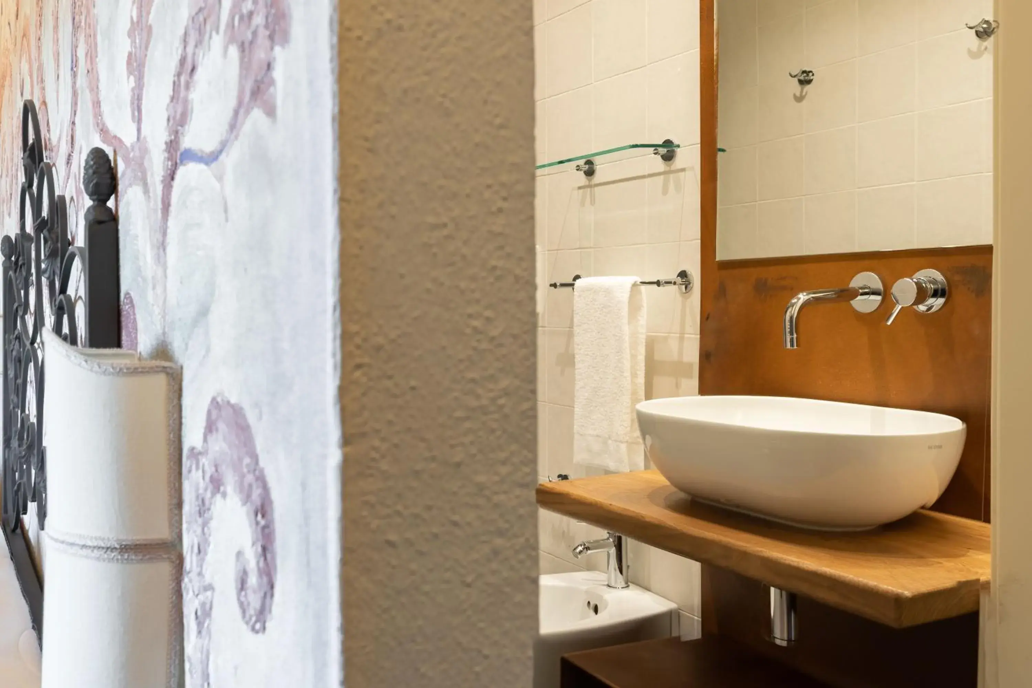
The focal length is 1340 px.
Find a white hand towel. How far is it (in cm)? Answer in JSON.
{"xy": [609, 372], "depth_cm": 288.7}
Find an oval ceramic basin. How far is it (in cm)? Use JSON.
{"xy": [804, 458], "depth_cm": 200.2}
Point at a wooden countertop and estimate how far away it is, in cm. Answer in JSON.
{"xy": [798, 557], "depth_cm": 196.2}
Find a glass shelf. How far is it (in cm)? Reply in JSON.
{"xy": [614, 155], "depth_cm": 306.3}
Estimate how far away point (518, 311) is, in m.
1.049
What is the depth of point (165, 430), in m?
1.217
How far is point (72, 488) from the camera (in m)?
1.230
